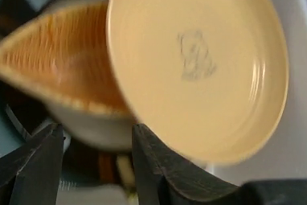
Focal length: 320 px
Robot, how far forward along the tool axis is the orange leaf-shaped plate at (x=51, y=59) from your fingertips?
[a] 6.0 centimetres
[b] 8.6 centimetres
[c] 12.4 centimetres
[d] 17.9 centimetres
Answer: b
if the hand moves 6 centimetres straight ahead, does it still fall short of the black-rimmed plate at (x=90, y=159)
[a] Yes
[b] No
Answer: b
Along the approach direction, how far must the gripper still advance to reach the plain orange round plate at (x=198, y=46)?
[a] 8.5 centimetres
[b] 12.5 centimetres
Answer: b
Is the arm lined up on the orange leaf-shaped plate at (x=51, y=59), give or take 4 centimetres?
[a] No
[b] Yes
Answer: a
